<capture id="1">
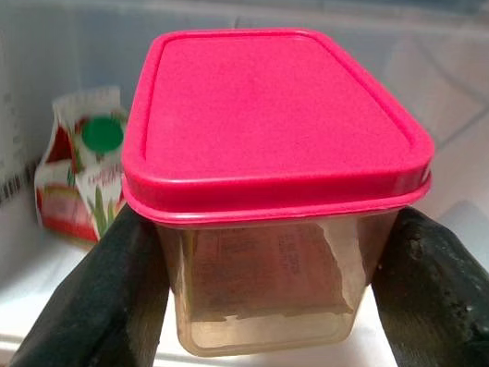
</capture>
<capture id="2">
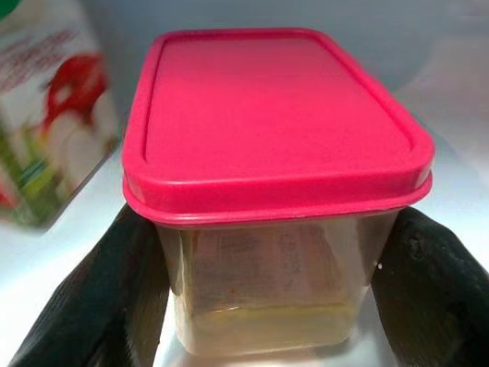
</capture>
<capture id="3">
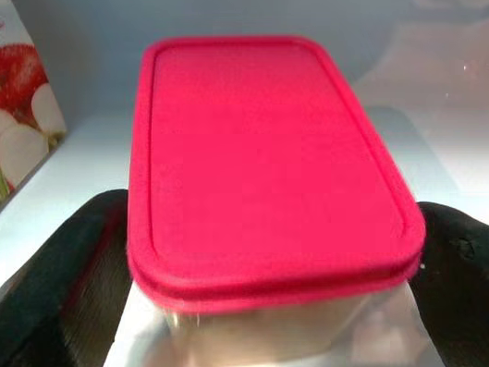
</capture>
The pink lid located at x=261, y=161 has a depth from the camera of 84 mm.
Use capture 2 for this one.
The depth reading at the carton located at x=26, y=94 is 135 mm.
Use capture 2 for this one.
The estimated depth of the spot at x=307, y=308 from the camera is 101 mm.
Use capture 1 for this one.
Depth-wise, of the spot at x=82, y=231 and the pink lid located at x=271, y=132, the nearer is the pink lid located at x=271, y=132.
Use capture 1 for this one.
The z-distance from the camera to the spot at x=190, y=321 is 100 mm.
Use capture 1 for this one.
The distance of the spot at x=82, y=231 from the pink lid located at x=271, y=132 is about 256 mm.
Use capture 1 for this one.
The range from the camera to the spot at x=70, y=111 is 263 mm.
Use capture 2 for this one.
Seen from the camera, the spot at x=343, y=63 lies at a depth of 114 mm.
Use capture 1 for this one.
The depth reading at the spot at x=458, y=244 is 73 mm.
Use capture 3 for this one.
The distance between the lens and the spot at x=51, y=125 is 169 mm.
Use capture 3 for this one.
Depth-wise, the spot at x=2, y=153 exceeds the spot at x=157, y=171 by 69 mm.
